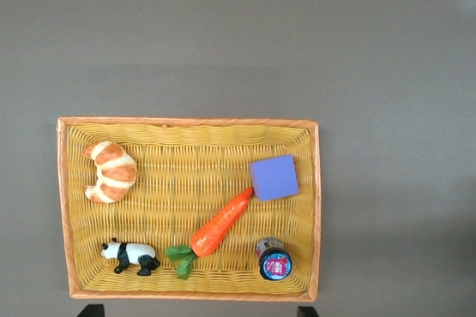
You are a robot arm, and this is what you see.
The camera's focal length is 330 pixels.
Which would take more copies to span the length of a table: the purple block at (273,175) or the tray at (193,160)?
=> the purple block
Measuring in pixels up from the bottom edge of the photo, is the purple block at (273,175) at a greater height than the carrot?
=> yes
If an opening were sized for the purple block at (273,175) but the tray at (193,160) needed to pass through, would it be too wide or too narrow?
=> too narrow
